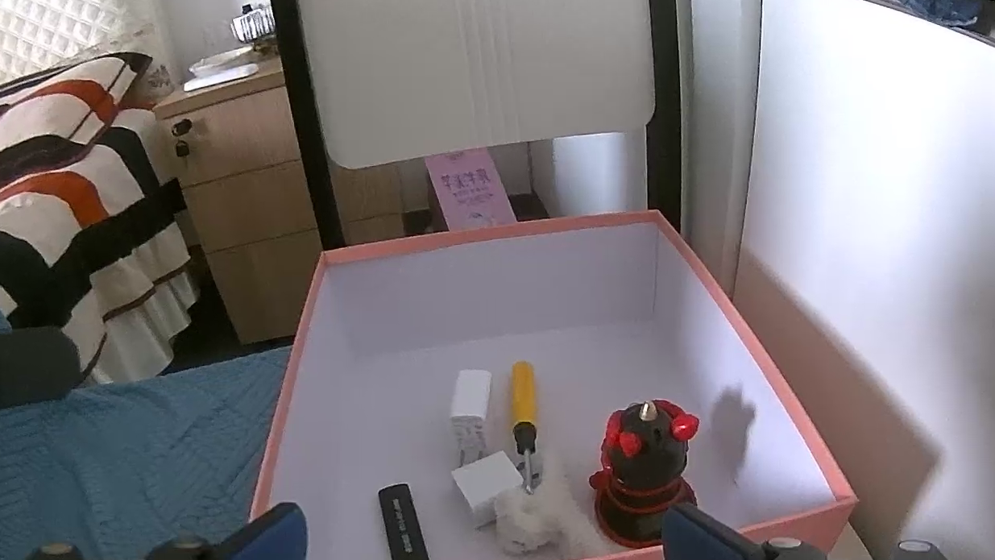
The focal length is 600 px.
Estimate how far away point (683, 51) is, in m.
0.45
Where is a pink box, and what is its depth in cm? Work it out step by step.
Pixel: (469, 191)
Endpoints: (436, 203), (501, 179)
Span in pixels = √((501 − 436)² + (203 − 179)²) = 69 px
True span ≈ 16.3 cm
Distance from the camera = focal length × true span ÷ span in pixels = 600 × 16.3 ÷ 69 = 141.7 cm
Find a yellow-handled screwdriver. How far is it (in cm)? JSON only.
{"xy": [523, 376], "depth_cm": 48.5}
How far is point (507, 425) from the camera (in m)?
0.48
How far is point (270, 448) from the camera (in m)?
0.33
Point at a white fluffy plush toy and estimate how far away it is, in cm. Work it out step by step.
Pixel: (536, 518)
Endpoints: (502, 546), (576, 503)
Span in pixels = √((576 − 502)² + (546 − 503)²) = 86 px
True span ≈ 5.5 cm
Distance from the camera = focal length × true span ÷ span in pixels = 600 × 5.5 ÷ 86 = 38.4 cm
